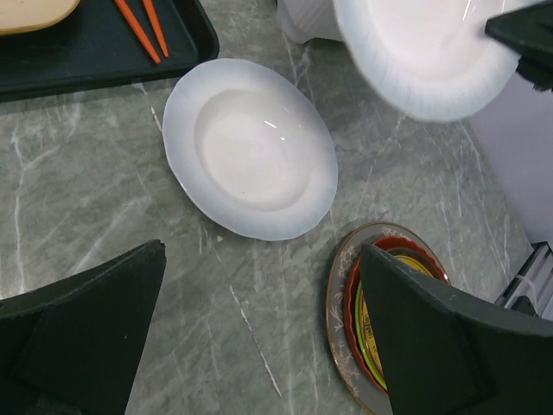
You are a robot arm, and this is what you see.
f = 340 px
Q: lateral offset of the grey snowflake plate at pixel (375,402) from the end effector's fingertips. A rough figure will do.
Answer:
right 10 cm
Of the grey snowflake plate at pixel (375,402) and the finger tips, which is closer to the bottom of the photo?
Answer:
the grey snowflake plate at pixel (375,402)
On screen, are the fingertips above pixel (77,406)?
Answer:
yes
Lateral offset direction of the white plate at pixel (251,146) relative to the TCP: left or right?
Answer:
left
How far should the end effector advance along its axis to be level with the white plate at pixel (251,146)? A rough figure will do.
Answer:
19 cm
